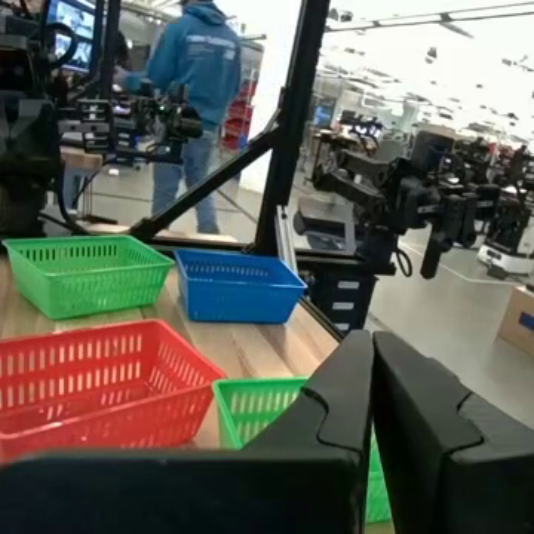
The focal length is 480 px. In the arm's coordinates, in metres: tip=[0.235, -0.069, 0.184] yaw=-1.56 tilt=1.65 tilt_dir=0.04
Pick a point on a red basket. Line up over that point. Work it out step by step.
Red basket: pixel (103, 386)
Spot straight below the gripper: below the picture
Error right in the picture: about -0.170 m
Error up in the picture: about 0.265 m
Picture right, in the arm's axes = (cos(yaw), sin(yaw)) = (cos(-1.56), sin(-1.56)) = (0.011, -1.000)
Picture up, in the arm's axes = (-sin(yaw), cos(yaw)) = (1.000, 0.011)
Move = error right * picture right + error up * picture up = -0.170 * (0.011, -1.000) + 0.265 * (1.000, 0.011) = (0.263, 0.173) m
Goal = tip + move = (0.235, -0.069) + (0.263, 0.173) = (0.498, 0.104) m
Distance to move = sqrt(0.263^2 + 0.173^2) = 0.315 m
Lined up before the move (within 0.02 m)? 0.315 >= 0.02, so no
